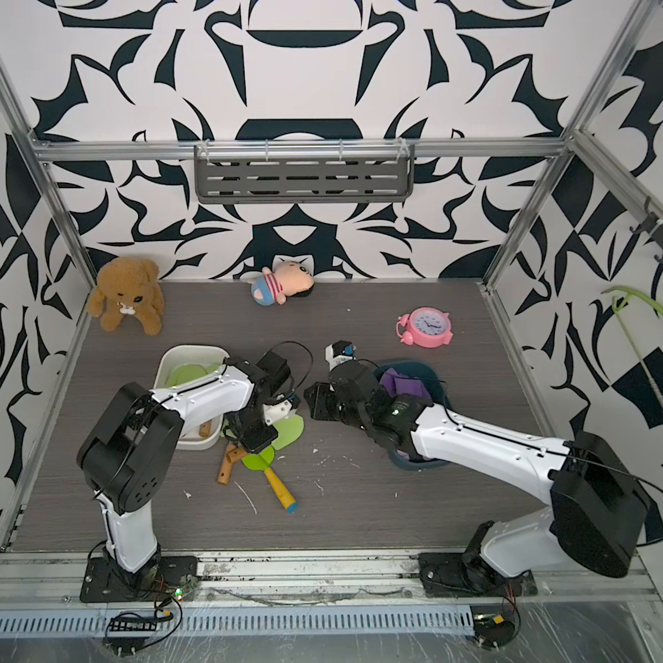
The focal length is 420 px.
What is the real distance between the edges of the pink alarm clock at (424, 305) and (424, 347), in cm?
11.3
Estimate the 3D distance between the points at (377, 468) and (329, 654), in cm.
33.6
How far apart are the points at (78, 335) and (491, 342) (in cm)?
112.9
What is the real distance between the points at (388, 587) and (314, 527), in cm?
16.1
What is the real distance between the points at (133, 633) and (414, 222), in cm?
109.9
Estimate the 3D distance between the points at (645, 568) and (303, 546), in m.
0.630
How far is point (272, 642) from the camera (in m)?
0.697
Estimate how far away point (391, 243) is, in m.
1.182
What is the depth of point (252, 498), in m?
0.851
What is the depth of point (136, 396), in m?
0.504
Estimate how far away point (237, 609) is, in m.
0.726
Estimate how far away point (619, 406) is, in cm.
78.1
